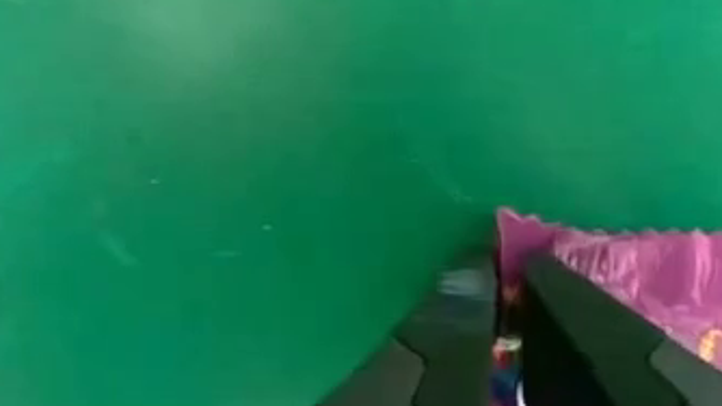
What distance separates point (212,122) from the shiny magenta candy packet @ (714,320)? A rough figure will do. The distance is about 7 centimetres.
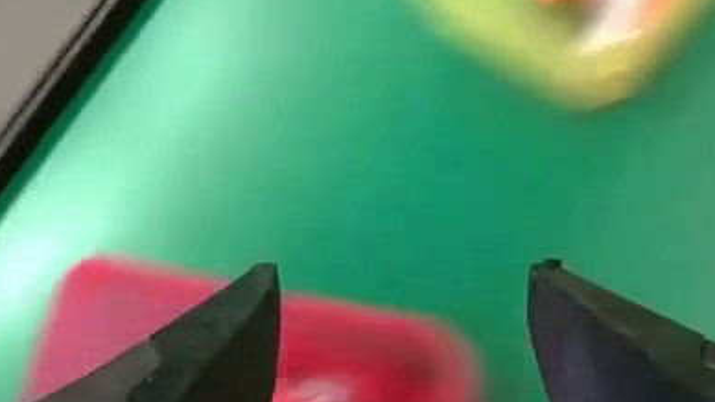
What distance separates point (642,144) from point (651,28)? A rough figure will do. The distance is about 7 centimetres.
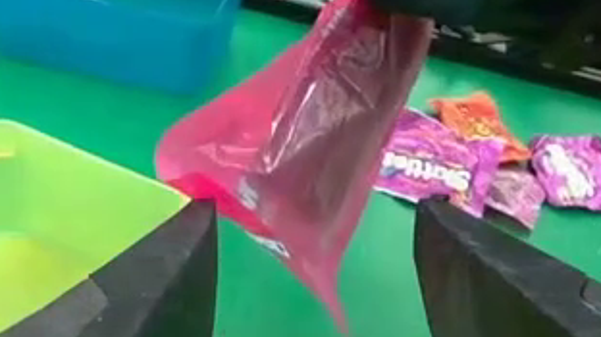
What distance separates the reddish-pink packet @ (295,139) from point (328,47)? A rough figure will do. The distance is about 2 centimetres.
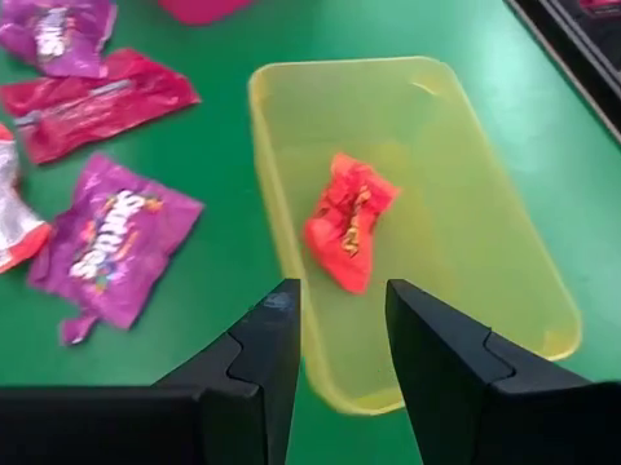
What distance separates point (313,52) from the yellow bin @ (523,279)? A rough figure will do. The distance is about 23 centimetres.
